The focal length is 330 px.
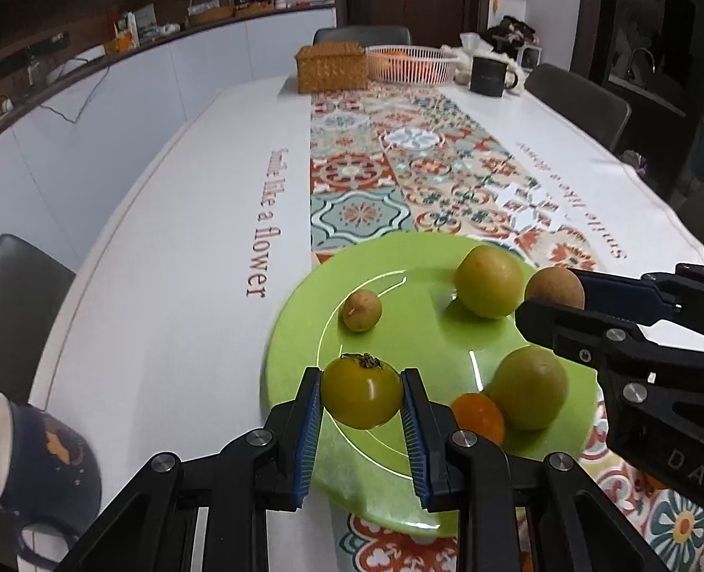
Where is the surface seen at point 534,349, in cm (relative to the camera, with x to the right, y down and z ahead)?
(9.9, 3.4, 15.5)

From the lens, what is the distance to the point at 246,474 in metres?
0.062

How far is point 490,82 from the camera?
23.62 inches

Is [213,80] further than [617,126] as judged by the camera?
Yes

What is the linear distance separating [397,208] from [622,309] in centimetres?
24.4

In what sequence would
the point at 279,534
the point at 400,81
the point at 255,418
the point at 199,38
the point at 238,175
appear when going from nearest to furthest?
the point at 279,534, the point at 255,418, the point at 238,175, the point at 400,81, the point at 199,38

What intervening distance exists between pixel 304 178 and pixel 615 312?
34.3 cm

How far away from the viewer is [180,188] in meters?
0.384

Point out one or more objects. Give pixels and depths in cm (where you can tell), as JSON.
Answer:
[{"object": "lime-green plate", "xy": [312, 327], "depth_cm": 21.0}, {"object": "wicker box", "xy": [332, 66], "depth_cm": 58.6}, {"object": "small orange", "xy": [477, 416], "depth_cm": 14.7}, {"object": "dark blue mug", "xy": [32, 449]}, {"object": "black mug", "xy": [489, 76], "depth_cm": 59.0}, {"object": "small brown fruit", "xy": [361, 310], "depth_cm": 20.4}]

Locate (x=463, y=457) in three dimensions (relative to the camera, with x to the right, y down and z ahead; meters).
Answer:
(0.027, 0.041, 0.067)

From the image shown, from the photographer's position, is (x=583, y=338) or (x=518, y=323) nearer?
(x=583, y=338)

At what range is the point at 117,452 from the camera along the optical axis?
163 mm

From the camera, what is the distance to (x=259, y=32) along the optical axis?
4.040ft

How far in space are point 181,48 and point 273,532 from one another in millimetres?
1938

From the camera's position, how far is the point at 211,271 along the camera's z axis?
0.273 meters

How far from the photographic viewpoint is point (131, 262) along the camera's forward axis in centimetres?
29.3

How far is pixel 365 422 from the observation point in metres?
0.098

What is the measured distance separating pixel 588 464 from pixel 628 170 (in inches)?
21.78
